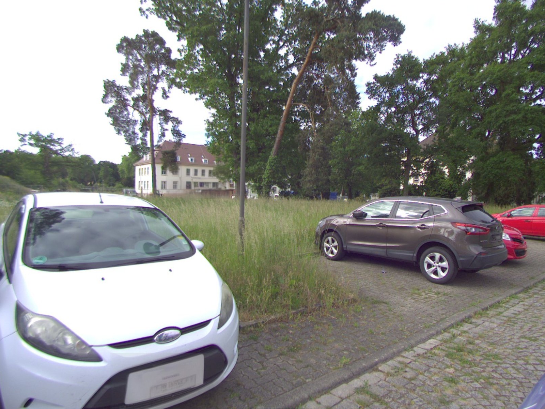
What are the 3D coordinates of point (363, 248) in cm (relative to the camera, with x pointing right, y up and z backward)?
(207, -97, -754)

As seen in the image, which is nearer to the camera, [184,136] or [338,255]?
[338,255]

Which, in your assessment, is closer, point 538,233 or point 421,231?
point 421,231

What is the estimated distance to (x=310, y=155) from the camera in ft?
93.9

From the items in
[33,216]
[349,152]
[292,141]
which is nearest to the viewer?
[33,216]

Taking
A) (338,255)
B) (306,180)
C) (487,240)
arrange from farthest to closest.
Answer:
(306,180) → (338,255) → (487,240)

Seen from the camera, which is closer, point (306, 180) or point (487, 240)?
point (487, 240)

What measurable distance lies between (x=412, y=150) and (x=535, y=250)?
79.3ft

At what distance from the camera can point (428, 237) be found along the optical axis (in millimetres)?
6415

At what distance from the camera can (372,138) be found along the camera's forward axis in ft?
113

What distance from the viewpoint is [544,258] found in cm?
886

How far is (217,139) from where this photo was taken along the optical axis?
35.1 meters

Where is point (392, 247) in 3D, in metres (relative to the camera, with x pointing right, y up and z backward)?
(2.52, -0.88, -6.99)

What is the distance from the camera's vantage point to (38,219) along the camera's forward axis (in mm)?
3038

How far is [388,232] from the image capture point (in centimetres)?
706

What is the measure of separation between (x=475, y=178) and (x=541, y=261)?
123 feet

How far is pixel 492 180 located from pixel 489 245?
41129 mm

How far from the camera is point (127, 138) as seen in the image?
44465mm

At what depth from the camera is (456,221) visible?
6036 mm

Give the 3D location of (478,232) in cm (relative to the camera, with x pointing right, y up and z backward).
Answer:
(368, -48, -587)

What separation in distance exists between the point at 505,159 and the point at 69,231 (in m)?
44.7

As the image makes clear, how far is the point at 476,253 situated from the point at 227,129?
2801 centimetres

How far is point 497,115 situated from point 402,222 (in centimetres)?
4011
